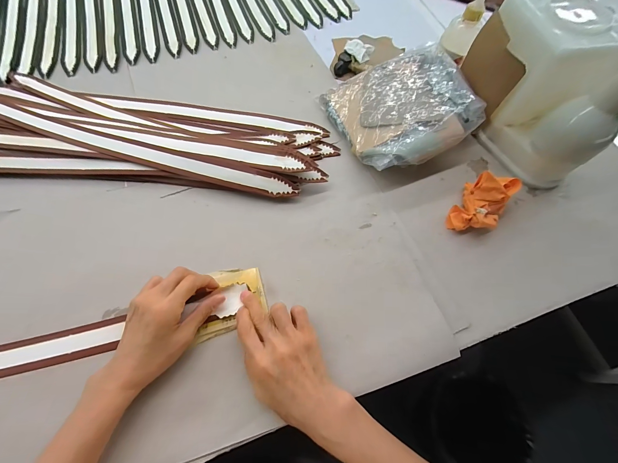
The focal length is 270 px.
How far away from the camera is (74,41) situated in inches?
22.16

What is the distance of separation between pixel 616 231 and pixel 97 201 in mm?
745

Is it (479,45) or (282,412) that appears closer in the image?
(282,412)

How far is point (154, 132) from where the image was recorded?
0.45 meters

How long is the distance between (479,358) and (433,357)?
61.1 centimetres

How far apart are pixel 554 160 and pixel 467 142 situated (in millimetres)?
126

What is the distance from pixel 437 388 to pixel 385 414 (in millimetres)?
167

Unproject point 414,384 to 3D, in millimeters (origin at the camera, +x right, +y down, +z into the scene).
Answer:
(308, 448, 793)

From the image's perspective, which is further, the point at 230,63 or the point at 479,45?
the point at 230,63

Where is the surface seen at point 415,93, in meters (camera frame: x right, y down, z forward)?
(0.176, -0.229, 0.449)

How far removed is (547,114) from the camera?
0.41m

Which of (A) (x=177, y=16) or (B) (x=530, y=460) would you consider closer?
(A) (x=177, y=16)

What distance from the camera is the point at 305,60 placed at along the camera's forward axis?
565 mm

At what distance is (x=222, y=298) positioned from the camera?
1.072 ft

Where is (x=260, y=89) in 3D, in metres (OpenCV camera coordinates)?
(-0.093, -0.273, 0.522)

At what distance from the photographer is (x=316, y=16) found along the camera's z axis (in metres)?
0.62

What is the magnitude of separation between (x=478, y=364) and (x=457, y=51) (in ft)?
2.59

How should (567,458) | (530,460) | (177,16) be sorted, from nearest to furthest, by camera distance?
(177,16) < (530,460) < (567,458)

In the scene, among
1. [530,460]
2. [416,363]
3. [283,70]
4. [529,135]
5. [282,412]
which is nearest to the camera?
[282,412]

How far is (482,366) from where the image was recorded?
772 millimetres

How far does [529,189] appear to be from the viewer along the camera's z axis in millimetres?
445

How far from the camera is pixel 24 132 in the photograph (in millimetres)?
429

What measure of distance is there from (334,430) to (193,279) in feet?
0.69
